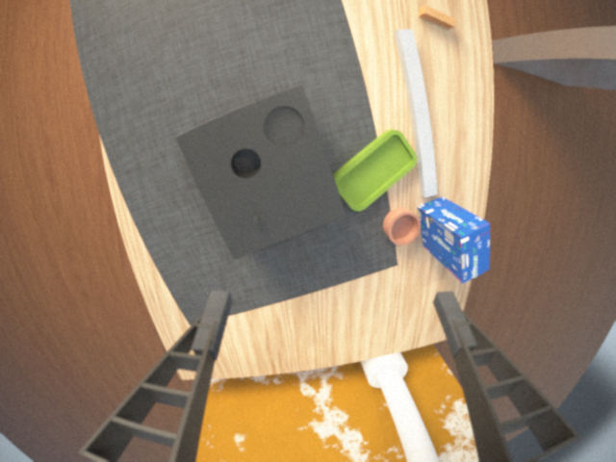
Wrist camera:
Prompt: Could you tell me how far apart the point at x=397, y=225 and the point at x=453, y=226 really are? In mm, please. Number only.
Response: 98

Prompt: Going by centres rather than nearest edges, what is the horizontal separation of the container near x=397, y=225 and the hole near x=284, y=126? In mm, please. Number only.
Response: 227

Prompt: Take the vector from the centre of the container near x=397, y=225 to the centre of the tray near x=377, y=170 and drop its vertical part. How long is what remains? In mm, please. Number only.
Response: 97

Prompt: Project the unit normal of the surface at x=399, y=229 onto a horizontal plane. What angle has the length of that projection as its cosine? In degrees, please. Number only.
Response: 90

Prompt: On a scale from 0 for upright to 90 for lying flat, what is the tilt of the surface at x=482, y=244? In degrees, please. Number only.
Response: 90

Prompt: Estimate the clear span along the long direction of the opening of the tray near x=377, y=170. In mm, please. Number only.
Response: 107

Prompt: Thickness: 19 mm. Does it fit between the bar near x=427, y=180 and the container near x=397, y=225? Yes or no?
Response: yes

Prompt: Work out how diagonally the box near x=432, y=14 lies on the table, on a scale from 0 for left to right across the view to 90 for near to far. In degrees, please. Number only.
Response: 10

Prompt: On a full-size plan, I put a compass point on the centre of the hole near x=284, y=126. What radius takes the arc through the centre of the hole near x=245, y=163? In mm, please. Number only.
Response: 56

